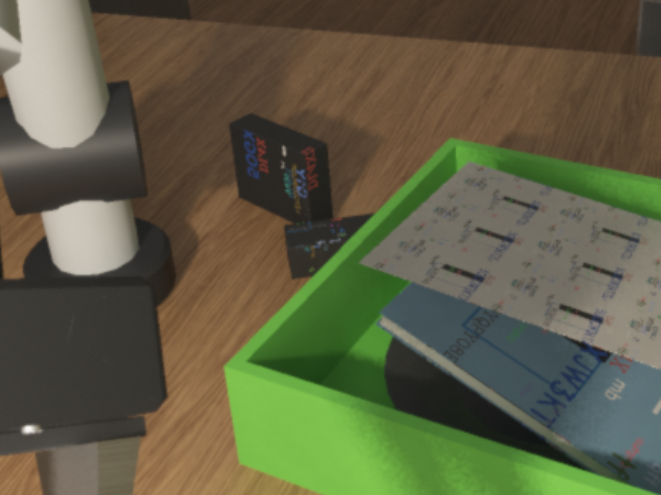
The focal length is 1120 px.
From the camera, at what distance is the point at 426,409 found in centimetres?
67.5

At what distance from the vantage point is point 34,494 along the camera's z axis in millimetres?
660

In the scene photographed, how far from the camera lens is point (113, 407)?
0.965 ft

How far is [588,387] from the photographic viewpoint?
627 millimetres

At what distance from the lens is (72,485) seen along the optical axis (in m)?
0.31

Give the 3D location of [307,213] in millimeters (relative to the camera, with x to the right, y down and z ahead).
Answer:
(-18, -27, 876)

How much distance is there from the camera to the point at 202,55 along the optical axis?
1.20 m

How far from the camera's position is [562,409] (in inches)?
24.10

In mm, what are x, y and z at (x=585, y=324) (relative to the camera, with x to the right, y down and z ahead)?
(131, 39, 570)

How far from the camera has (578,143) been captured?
0.98 m

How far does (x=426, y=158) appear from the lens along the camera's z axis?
973mm
